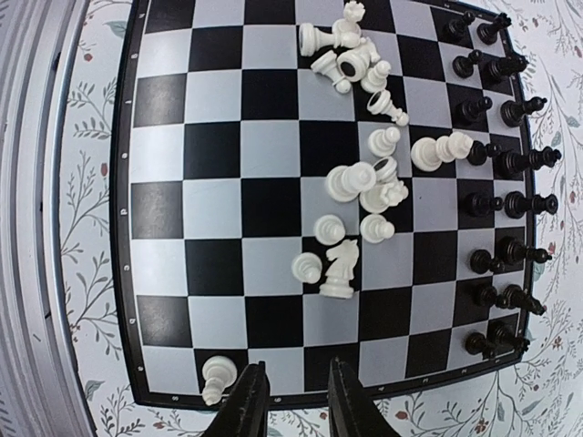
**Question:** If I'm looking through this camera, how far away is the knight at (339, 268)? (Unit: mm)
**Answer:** Approx. 155 millimeters

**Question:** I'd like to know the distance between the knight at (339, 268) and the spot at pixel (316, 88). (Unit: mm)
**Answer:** Approx. 98 millimeters

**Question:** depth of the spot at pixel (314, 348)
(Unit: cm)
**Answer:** Approx. 16.5 centimeters

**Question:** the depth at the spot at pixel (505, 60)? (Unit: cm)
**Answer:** Approx. 15.8 centimeters

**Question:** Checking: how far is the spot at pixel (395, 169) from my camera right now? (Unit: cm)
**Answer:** Approx. 16.7 centimeters

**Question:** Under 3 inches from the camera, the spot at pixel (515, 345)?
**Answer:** Nope

